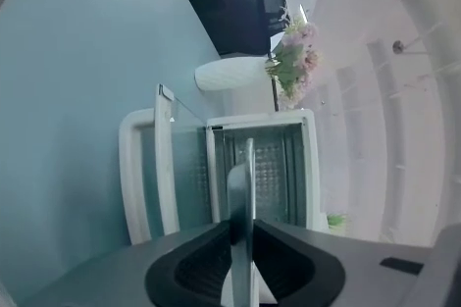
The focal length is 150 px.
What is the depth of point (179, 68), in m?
0.281
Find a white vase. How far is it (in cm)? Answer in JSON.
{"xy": [229, 73], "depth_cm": 32.6}
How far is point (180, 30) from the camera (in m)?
0.278
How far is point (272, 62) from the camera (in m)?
0.312
